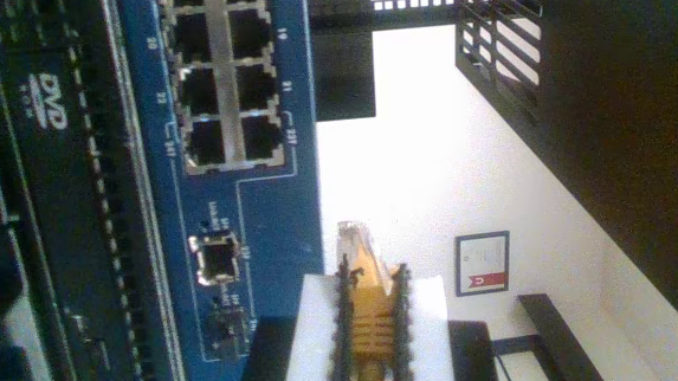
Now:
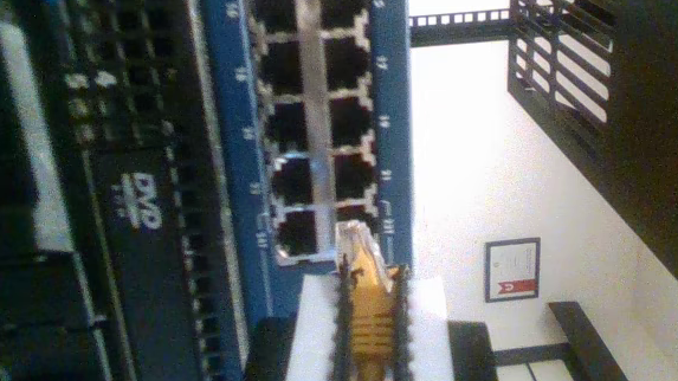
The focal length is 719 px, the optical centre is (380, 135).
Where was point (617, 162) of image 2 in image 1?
[548, 122]
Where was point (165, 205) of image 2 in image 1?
[70, 106]
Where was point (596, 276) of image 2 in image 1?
[564, 268]
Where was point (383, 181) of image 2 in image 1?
[285, 92]
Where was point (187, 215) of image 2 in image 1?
[92, 116]
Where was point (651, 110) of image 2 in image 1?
[575, 68]
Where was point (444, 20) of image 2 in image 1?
[400, 5]
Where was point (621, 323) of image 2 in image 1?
[589, 314]
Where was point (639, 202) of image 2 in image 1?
[568, 158]
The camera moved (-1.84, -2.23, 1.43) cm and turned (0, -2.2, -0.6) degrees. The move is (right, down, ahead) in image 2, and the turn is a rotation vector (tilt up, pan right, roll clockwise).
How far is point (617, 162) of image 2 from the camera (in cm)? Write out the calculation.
Same point in image 1: (548, 122)
Lens distortion: small
With the camera's turn undone = (548, 122) rotated by (0, 2.2, 0.6) degrees = (578, 124)
Shift in x = 578 - 617 = -39 px
Pixels from centre = 578 - 380 = 198 px
Depth = (focal length * move right - pixels from centre * move ahead) / shift = (719 * (-1.84) - 198 * 1.43) / (-39) = (-1322.96 - 283.14) / (-39) = -1606.1 / (-39) = 41.2 cm
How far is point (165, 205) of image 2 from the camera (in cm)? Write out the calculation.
Same point in image 1: (70, 106)
Lens distortion: small
With the camera's turn undone = (70, 106) rotated by (0, 2.2, 0.6) degrees = (103, 103)
Shift in y = 103 - 205 = -102 px
Pixels from centre = 103 - 135 = -32 px
Depth = (focal length * move down - pixels from centre * move ahead) / shift = (719 * (-2.23) - (-32) * 1.43) / (-102) = (-1603.37 - (-45.76)) / (-102) = -1557.61 / (-102) = 15.3 cm
